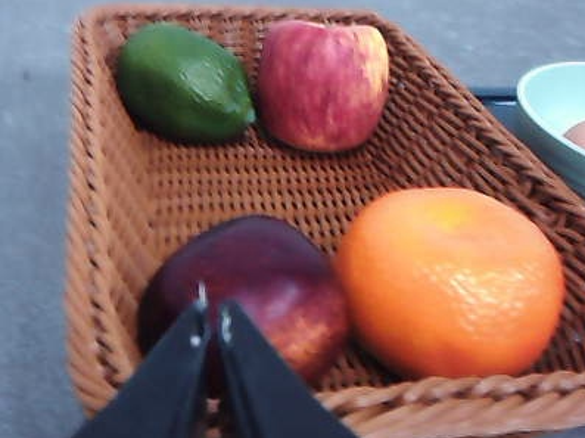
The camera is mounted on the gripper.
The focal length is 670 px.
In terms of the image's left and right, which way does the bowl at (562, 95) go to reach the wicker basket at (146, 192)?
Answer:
left
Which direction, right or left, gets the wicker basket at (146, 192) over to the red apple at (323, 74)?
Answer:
right
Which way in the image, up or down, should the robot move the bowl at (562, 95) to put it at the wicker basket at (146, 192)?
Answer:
down
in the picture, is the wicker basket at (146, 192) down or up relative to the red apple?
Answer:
down
